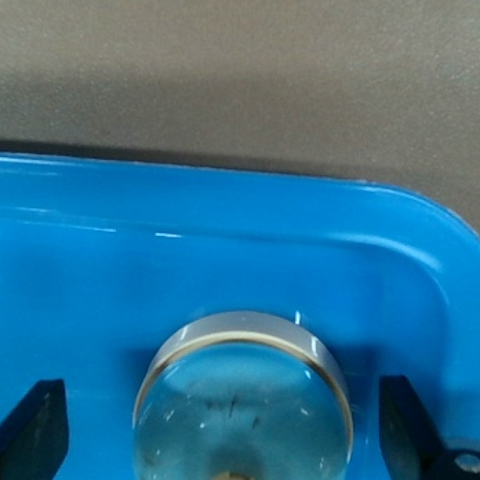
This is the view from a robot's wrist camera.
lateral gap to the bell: 0.006 metres to the right
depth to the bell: 0.128 metres
